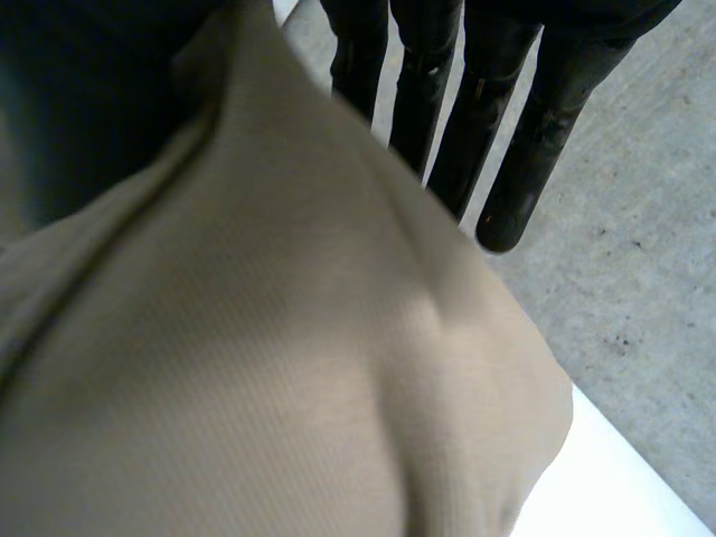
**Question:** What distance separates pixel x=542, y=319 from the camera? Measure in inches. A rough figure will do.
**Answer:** 22 in

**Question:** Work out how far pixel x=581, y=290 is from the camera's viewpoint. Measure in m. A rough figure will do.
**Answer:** 0.55 m

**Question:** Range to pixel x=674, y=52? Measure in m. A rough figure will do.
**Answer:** 0.51 m

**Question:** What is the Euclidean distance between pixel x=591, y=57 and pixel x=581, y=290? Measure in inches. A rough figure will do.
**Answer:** 20 in

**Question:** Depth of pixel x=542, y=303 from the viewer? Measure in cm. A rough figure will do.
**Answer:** 57 cm

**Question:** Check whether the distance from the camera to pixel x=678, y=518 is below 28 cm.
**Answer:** no

